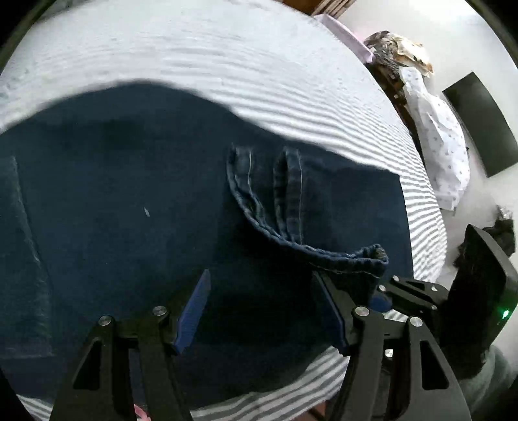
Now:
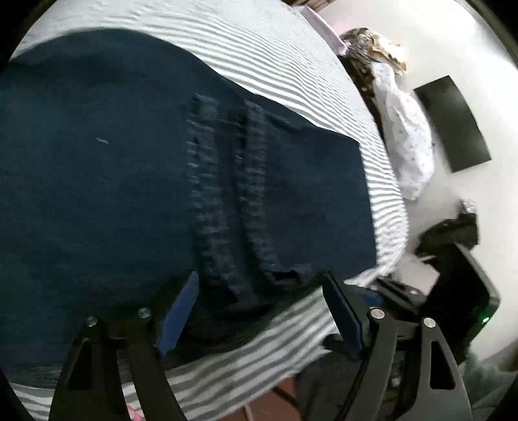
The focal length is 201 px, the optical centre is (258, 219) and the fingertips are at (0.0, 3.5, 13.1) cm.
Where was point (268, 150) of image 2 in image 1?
[307, 198]
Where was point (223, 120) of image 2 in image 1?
[262, 169]
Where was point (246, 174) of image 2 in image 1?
[285, 225]
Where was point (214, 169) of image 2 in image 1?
[255, 219]
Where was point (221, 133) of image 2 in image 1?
[261, 183]
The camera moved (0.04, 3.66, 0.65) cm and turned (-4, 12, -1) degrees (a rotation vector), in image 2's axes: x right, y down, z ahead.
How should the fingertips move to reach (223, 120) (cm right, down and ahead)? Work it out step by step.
Match in image 1: (262, 169)
Lens distortion: too large to triangulate
Estimated depth ≈ 15.4 cm
Right of the camera ≈ -3.0 cm
Down from the camera ≈ -8.4 cm
From the fingertips = (right, down, depth) - fingertips = (-3.0, -8.4, 15.4) - (0.0, 3.5, 13.1) = (-3.0, -11.9, 2.3) cm
Between the fingers? no
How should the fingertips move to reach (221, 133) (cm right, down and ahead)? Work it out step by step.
Match in image 1: (261, 183)
Lens distortion: too large to triangulate
Estimated depth ≈ 15.4 cm
Right of the camera ≈ -3.1 cm
Down from the camera ≈ -7.1 cm
From the fingertips = (right, down, depth) - fingertips = (-3.1, -7.1, 15.4) - (0.0, 3.5, 13.1) = (-3.1, -10.6, 2.3) cm
Between the fingers? no
